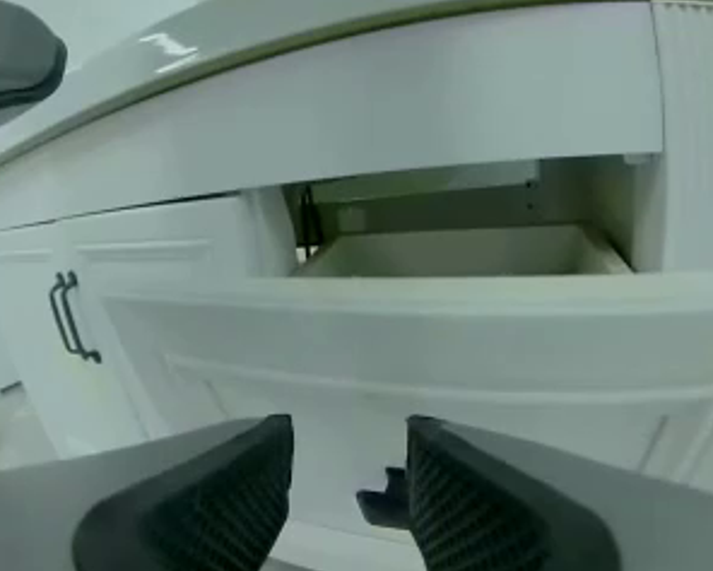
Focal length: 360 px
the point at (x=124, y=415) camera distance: 44 centimetres
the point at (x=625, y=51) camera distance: 15 centimetres
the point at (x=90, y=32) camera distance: 79 centimetres
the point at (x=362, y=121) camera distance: 21 centimetres
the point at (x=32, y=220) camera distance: 37 centimetres
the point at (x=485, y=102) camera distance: 18 centimetres
